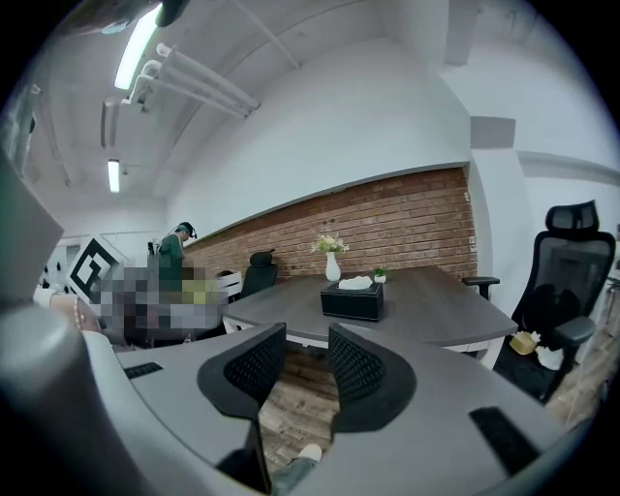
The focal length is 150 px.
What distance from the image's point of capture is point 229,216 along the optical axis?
1.612 m

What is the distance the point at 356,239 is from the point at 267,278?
0.793 meters

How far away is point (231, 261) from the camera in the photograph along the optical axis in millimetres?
1887

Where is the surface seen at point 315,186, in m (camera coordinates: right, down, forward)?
(0.064, -0.512, 1.091)

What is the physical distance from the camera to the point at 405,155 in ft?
2.516

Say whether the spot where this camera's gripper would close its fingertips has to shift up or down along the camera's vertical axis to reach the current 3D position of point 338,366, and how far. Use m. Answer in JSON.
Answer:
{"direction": "down", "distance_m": 0.027}

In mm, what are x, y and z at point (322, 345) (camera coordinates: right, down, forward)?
(47, 298, 417)

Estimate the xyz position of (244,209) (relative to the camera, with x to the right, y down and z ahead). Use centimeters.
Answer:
(-67.5, -45.2, 147.5)

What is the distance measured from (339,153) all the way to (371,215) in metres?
0.533

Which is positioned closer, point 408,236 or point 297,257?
point 408,236

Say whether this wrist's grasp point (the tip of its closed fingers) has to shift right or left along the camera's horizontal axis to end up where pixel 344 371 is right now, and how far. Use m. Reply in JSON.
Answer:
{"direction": "right", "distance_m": 0.032}

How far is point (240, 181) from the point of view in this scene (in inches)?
57.91

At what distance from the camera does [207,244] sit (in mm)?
2175

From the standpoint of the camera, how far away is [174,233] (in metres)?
1.344

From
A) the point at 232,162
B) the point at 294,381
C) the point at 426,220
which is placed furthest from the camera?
the point at 232,162

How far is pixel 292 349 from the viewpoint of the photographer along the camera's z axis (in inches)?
53.35

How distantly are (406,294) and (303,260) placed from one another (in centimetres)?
93.1

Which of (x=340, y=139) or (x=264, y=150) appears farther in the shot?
(x=264, y=150)

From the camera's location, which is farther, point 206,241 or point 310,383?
point 206,241

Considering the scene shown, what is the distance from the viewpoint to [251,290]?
128.7 cm

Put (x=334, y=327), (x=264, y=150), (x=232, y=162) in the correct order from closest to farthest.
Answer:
(x=334, y=327) → (x=264, y=150) → (x=232, y=162)

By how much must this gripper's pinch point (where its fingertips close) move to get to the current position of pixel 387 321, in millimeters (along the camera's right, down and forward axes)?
(267, 171, 304)

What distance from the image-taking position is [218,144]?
5.403 feet

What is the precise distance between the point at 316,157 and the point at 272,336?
126.8 cm

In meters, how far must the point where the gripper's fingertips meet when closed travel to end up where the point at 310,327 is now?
0.417

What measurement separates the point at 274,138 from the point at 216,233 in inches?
61.76

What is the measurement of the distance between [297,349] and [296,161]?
179.6 cm
